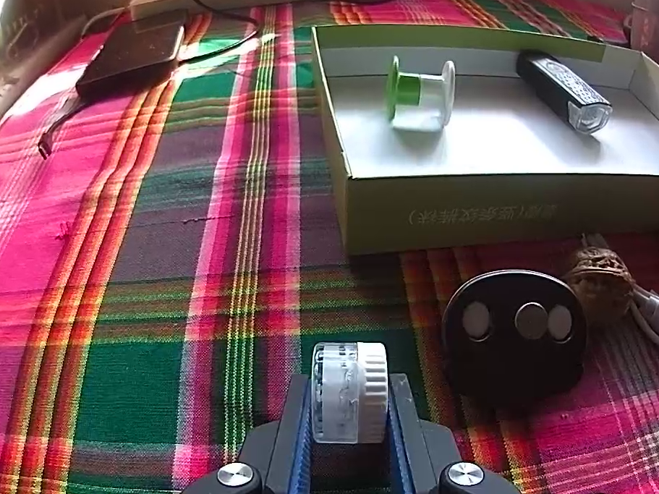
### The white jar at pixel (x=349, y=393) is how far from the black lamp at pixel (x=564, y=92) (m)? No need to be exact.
They're about 0.21 m apart.

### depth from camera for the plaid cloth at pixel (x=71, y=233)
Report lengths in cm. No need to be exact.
About 17 cm from the camera.

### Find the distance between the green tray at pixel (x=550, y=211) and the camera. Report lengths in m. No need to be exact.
Its depth is about 0.15 m.

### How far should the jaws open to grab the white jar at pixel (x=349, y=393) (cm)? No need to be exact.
Something like 2 cm.

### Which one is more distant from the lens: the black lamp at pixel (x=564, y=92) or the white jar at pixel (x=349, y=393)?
I think the black lamp.

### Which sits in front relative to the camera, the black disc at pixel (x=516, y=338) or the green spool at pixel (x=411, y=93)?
Looks like the black disc.

